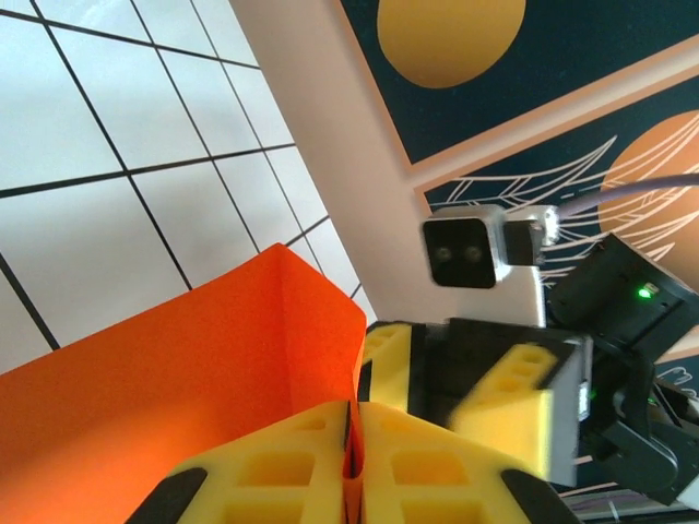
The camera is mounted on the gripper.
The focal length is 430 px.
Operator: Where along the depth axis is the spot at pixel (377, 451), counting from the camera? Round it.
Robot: 0.07 m.
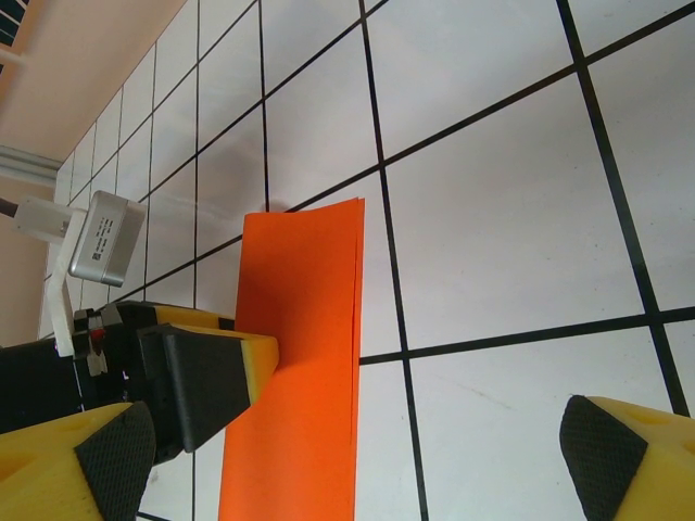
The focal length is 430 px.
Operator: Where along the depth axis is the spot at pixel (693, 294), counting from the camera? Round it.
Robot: 0.13 m.
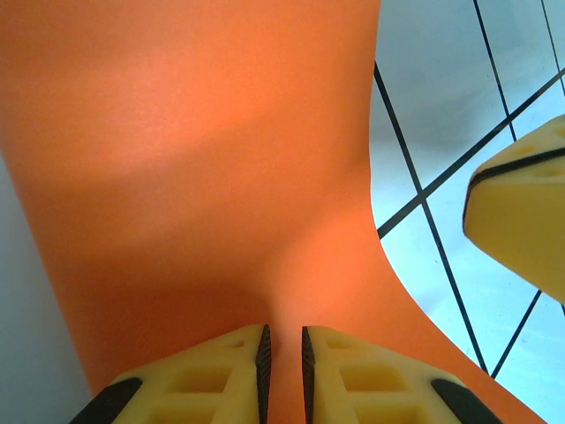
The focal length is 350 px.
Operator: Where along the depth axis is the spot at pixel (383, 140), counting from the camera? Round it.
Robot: 0.13 m.
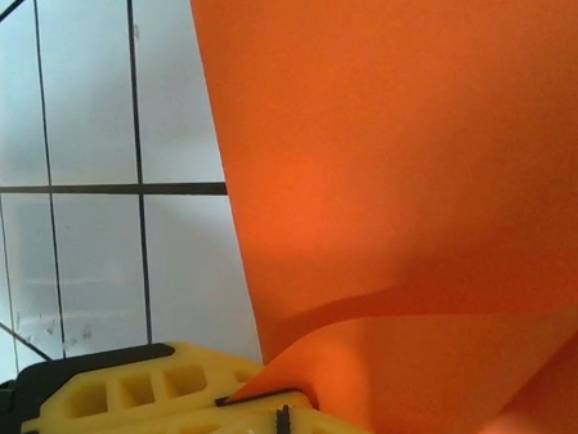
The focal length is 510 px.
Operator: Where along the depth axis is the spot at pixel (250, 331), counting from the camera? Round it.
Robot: 0.15 m.
